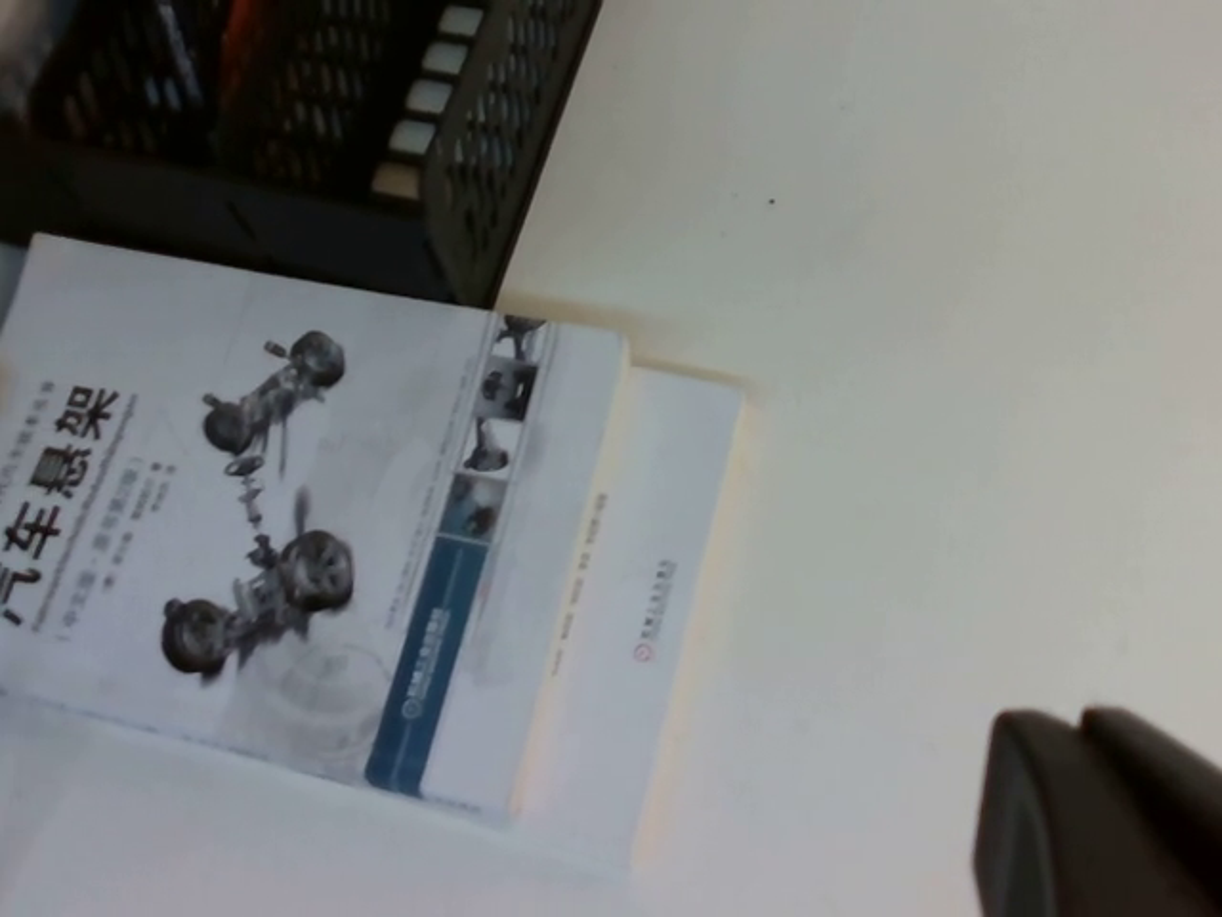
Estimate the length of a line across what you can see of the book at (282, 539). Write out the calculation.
Actual size: about 18.7 cm
Edge pixels: (246, 753), (325, 286)
Size in pixels = sqrt((325 - 246)^2 + (753 - 286)^2) = 474 px
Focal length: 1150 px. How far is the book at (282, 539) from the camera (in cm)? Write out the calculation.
Distance = focal length * actual size / size in pixels = 1150 * 18.7 / 474 = 45.4 cm
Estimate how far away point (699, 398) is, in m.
0.46
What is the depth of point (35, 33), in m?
0.47
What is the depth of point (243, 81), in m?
0.47
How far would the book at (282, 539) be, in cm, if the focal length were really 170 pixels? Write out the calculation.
Distance = focal length * actual size / size in pixels = 170 * 18.7 / 474 = 6.7 cm
